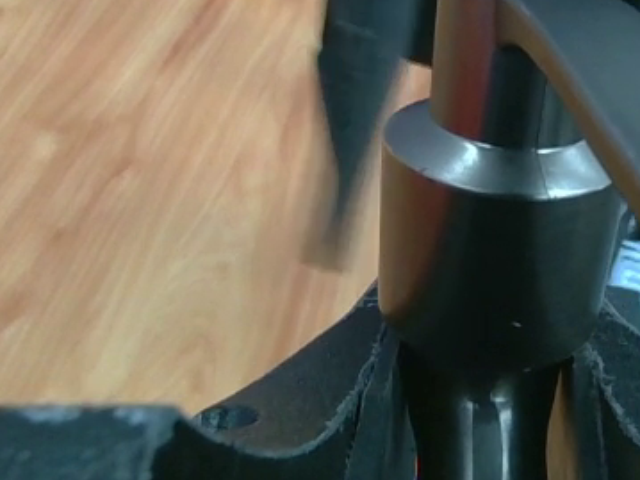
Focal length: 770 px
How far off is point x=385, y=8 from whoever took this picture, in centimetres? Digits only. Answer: 15.7
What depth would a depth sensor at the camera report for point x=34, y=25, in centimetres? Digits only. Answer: 55.5
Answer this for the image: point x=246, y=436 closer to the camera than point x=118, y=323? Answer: Yes.
